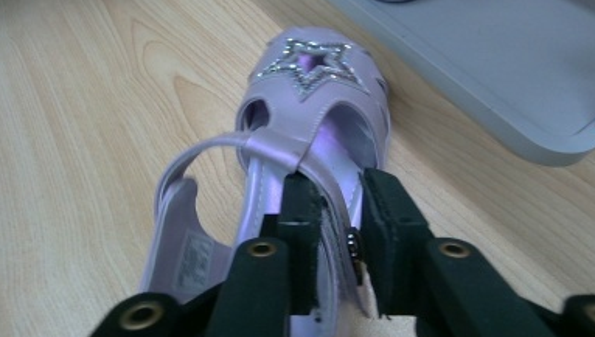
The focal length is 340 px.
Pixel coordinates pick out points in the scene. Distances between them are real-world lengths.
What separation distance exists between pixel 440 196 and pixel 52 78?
0.808 feet

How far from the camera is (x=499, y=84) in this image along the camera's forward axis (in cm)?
17.2

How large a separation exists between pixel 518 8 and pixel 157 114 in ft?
0.735

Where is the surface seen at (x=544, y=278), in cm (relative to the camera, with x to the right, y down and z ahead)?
(10.1, 4.5, 13.3)

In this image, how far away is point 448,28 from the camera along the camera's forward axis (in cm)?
19.7

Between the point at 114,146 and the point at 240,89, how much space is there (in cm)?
7.7

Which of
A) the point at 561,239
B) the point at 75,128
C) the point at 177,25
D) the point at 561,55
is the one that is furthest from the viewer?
the point at 177,25

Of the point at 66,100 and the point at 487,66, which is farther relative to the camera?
the point at 66,100

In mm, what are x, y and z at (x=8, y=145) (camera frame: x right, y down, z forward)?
(-166, -13, 199)

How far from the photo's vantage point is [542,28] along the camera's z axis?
18.9 centimetres

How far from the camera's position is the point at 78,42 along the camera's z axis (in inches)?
9.42

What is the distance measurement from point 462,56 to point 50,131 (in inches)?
9.43

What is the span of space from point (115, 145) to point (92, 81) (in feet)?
0.190

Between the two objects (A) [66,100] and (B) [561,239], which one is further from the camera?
(A) [66,100]

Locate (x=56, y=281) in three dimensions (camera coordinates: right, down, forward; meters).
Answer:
(-0.109, 0.051, 0.155)

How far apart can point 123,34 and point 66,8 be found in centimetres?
6.4

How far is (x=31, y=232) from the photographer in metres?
0.169

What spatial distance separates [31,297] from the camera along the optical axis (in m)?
0.153

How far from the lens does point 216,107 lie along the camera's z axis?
0.642 feet

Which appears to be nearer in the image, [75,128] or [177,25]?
[75,128]

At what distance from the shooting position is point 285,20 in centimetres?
22.8

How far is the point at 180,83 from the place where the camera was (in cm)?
20.9

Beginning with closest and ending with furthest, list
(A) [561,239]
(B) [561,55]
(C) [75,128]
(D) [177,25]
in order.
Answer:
(A) [561,239], (B) [561,55], (C) [75,128], (D) [177,25]
